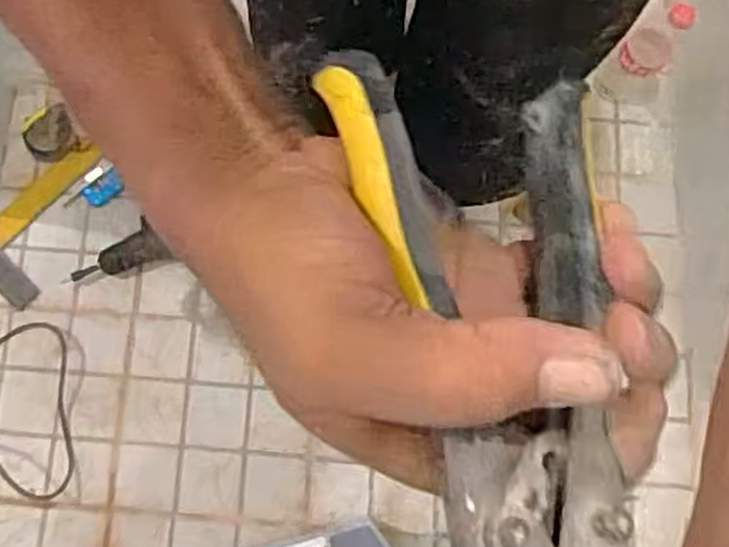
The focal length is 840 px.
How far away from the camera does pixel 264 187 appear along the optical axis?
0.771 feet

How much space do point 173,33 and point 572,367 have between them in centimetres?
15.5

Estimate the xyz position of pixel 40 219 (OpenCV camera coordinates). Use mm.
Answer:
(-465, -78, 1156)

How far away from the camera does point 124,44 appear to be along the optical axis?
0.818ft

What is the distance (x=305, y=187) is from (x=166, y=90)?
0.198ft

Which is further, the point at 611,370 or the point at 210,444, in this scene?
the point at 210,444

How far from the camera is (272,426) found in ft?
3.739

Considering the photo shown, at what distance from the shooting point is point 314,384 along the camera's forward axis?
209mm

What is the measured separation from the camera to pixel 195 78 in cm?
25.7

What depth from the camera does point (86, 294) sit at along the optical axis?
113.1cm

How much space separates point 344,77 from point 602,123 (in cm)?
109.7

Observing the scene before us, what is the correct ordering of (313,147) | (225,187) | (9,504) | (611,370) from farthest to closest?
(9,504)
(313,147)
(225,187)
(611,370)

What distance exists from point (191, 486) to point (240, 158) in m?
0.929

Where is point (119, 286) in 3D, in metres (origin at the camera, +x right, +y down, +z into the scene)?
(-0.343, 0.016, 1.144)

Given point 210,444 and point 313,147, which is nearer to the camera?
point 313,147

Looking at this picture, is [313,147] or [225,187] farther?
[313,147]

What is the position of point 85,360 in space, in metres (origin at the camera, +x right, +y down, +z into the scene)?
(-0.379, 0.115, 1.113)

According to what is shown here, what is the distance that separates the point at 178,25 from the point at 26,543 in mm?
976

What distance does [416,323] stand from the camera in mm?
207

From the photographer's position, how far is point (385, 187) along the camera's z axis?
0.768 feet

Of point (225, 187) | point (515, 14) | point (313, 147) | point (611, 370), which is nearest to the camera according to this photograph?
point (611, 370)

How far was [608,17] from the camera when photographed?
64.3cm

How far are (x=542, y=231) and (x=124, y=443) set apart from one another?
94.2cm
